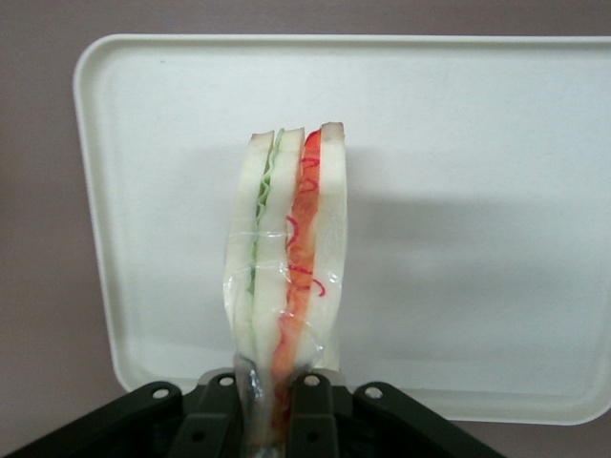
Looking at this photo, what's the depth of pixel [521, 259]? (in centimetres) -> 25.5 cm.
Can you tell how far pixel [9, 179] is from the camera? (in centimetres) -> 26.2 cm.
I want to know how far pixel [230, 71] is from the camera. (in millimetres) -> 234 mm.
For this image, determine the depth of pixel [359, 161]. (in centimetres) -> 24.3 cm.
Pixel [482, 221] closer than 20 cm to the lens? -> No.
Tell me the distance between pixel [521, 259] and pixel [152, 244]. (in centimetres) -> 26.2 cm.
